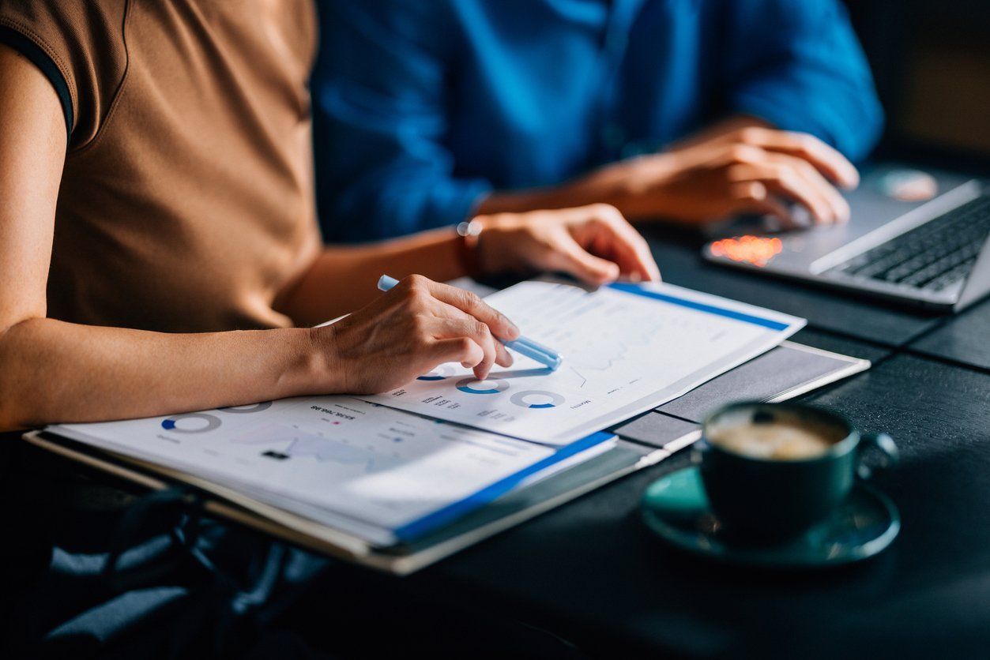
[request] Between the blue pen seen at (x=513, y=344) and the white document seen at (x=337, y=460), which is at greater depth?
[reply] the blue pen
[request] The teal ceramic cup seen at (x=777, y=478) width in millimetres?
[reply] 70 mm
[request] how long is the teal ceramic cup seen at (x=777, y=478)
I need it in millimetres.
[reply] 102 mm
[request] Could you tell me how far apart the white document seen at (x=337, y=460) and the saucer seen at (x=807, y=549) really are in millimetres?
[reply] 275 mm
[request] The length of the blue pen seen at (x=513, y=344) is what in millimetres?
[reply] 136 mm
[request] need distance the teal ceramic cup seen at (x=777, y=478) to the blue pen seen at (x=513, y=344)
I need it in millimetres.
[reply] 302 mm
[request] Please, the length of the saucer in millimetres?
[reply] 137 mm
